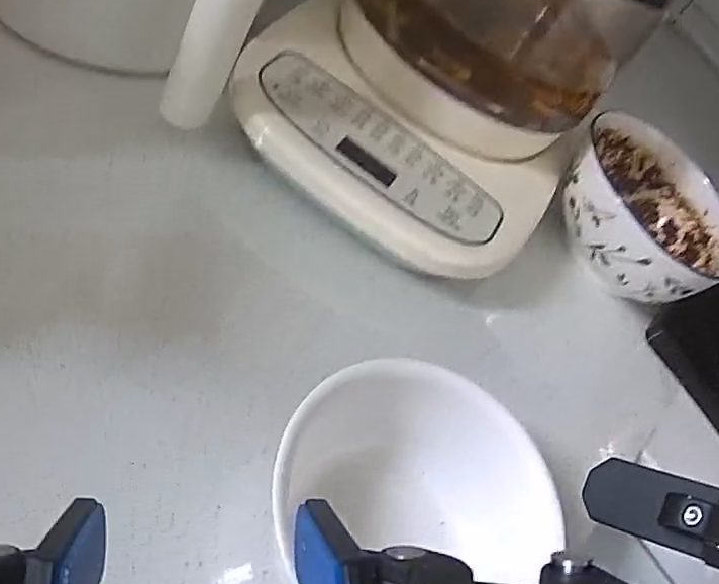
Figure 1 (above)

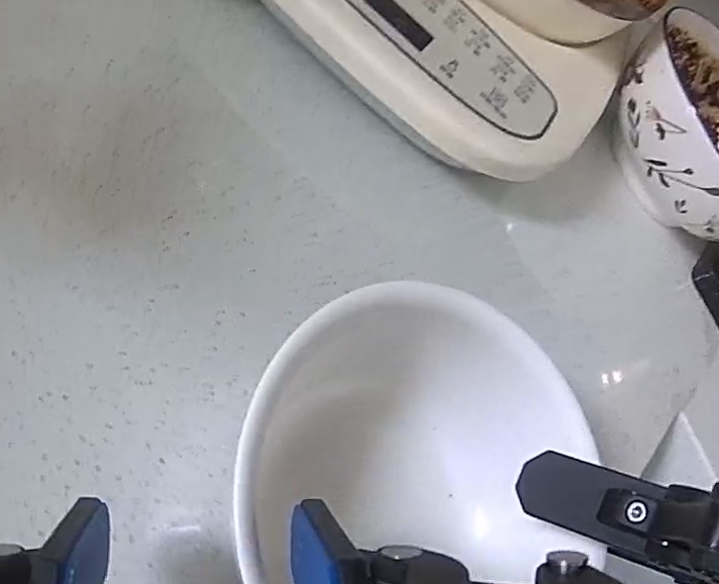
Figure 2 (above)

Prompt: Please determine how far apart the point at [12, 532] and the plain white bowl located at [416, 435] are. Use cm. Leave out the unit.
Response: 12.7

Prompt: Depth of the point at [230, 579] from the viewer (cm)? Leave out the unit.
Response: 19.6

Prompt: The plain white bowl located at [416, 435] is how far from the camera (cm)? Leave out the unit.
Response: 23.9

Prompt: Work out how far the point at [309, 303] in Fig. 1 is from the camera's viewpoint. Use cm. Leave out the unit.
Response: 33.9

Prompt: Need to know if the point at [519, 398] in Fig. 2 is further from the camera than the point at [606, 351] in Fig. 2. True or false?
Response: false

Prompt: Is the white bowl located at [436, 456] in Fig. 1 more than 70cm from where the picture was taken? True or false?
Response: false

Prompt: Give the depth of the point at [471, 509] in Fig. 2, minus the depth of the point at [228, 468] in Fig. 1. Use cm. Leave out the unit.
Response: -4.4

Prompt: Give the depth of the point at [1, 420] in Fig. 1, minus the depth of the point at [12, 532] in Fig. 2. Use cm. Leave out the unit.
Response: 7.6

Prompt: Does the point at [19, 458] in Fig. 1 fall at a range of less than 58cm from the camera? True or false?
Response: true

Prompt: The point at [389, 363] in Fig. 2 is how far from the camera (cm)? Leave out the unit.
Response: 21.8

